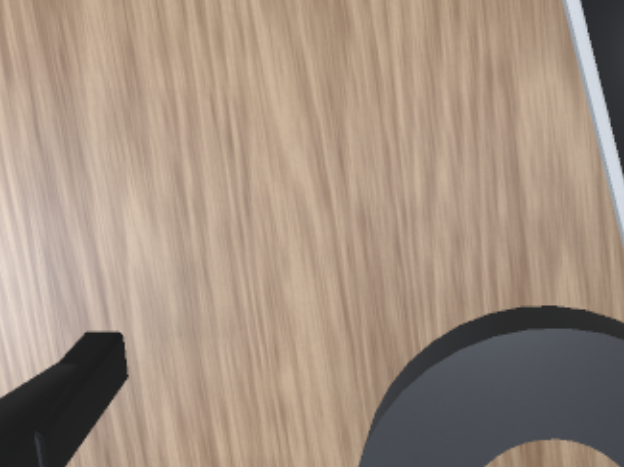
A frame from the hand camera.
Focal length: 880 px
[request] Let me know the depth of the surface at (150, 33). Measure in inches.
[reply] 6.6in from the camera.
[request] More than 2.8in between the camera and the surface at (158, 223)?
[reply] Yes.
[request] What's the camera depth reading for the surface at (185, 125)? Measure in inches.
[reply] Looks like 6.7in.
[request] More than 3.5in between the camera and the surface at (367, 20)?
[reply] Yes.
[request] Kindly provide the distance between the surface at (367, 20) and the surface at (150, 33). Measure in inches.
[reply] I get 1.6in.
